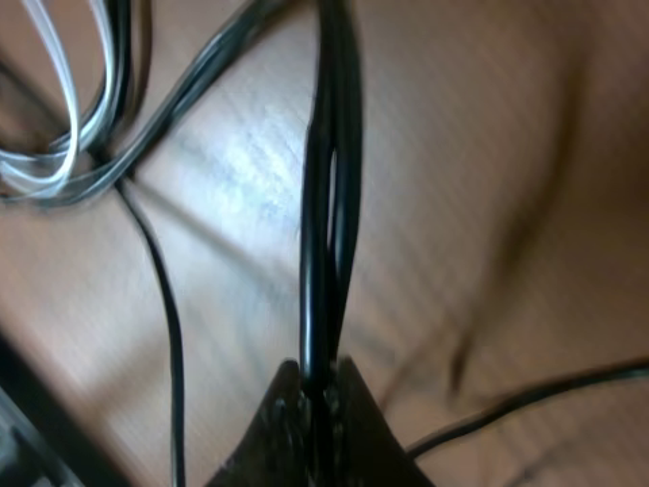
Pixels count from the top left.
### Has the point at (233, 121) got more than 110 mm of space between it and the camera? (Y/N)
Y.

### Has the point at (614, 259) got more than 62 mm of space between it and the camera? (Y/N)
Y.

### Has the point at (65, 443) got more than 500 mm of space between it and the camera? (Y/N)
N.

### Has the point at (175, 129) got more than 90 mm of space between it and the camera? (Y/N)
Y.

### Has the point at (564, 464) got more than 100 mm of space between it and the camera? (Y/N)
Y.

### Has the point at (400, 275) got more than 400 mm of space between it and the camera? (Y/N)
N.

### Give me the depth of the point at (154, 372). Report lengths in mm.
I'd estimate 227 mm.

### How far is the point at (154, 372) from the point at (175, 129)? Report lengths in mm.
About 129 mm.

